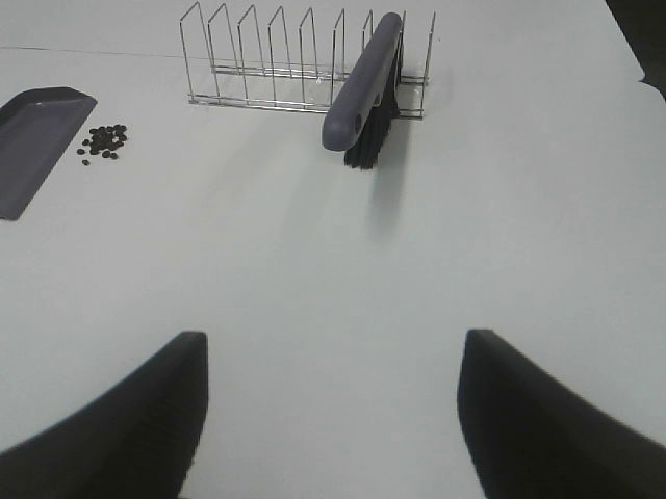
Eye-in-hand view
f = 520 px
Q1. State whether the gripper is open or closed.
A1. Open

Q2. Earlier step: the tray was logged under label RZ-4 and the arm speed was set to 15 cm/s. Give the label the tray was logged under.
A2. RZ-4

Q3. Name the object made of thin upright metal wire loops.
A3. A wire rack

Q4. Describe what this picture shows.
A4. A white tabletop holds a wire rack with a dark brush-like object leaning on it, a dark tray and a small pile of black pieces at the left, and two blurry dark gripper fingers in the foreground.

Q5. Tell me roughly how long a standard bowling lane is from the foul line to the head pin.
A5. A standard bowling lane is about 18.3 metres (60 feet) from the foul line to the head pin.

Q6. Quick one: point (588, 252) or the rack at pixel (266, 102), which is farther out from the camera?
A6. the rack at pixel (266, 102)

